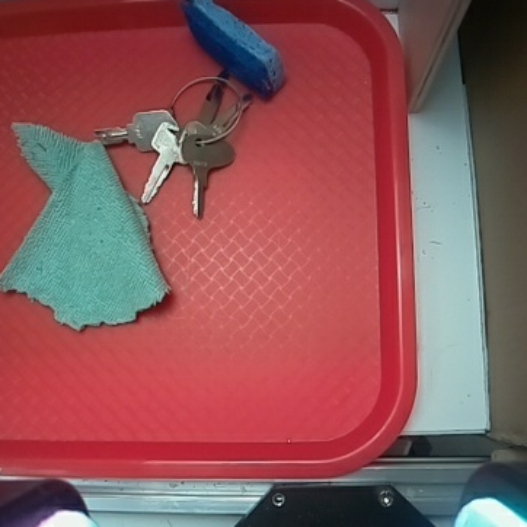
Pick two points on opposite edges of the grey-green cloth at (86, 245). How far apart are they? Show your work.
Actual size ≈ 12.2 cm
Opposite edges: (77, 329), (98, 143)
Size in the image = √((98 − 77)² + (329 − 143)²) = 187 px
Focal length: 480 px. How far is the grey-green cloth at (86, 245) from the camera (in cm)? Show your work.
Distance from the camera = focal length × actual size / size in the image = 480 × 12.2 / 187 = 31.3 cm
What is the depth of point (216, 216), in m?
0.310
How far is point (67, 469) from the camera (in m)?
0.284
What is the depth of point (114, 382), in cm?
30.1
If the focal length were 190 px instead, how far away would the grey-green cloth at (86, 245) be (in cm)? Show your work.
Distance from the camera = focal length × actual size / size in the image = 190 × 12.2 / 187 = 12.4 cm
